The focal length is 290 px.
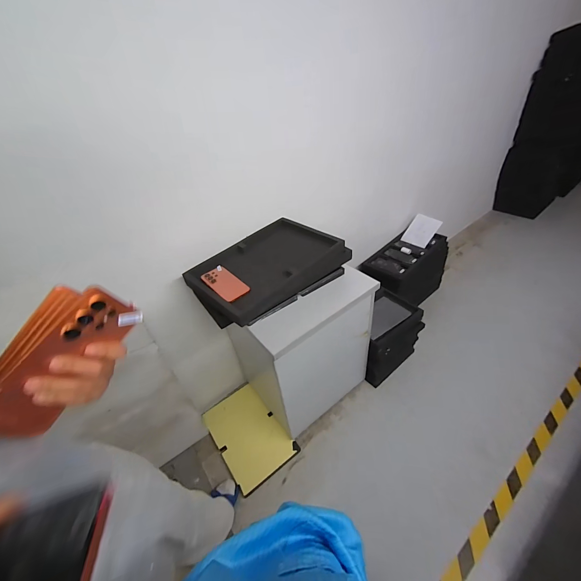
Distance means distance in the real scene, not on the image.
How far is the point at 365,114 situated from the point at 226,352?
1818mm

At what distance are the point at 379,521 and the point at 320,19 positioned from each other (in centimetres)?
303.3

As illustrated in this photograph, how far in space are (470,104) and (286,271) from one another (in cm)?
217.7

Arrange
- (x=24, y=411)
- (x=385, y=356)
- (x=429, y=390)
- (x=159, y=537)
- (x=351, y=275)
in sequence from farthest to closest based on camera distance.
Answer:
1. (x=429, y=390)
2. (x=385, y=356)
3. (x=351, y=275)
4. (x=159, y=537)
5. (x=24, y=411)

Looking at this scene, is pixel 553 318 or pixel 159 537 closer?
pixel 159 537

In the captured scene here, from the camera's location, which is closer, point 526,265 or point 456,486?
point 456,486

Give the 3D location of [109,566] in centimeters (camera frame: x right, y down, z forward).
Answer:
(-25.4, 38.7, 40.0)

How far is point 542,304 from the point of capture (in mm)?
1658

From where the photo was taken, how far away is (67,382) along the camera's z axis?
0.329 m

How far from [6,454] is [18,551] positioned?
0.385ft

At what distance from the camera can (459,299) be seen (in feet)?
5.764

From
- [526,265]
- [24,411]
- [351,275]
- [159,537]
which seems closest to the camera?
[24,411]

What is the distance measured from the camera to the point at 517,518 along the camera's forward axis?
977 mm

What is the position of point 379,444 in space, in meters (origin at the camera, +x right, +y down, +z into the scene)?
(0.351, 0.607, 1.127)

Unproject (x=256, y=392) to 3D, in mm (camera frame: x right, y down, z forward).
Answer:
(-163, 488, 1359)

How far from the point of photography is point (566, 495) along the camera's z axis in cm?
102.9

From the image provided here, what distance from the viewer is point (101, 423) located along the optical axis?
904 millimetres

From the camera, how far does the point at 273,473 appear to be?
3.668 ft

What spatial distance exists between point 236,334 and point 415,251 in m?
1.060

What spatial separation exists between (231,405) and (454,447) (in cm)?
94.2

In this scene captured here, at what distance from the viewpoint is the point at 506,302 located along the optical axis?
1.704 m

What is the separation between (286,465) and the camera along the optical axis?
1132mm

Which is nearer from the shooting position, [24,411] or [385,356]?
[24,411]
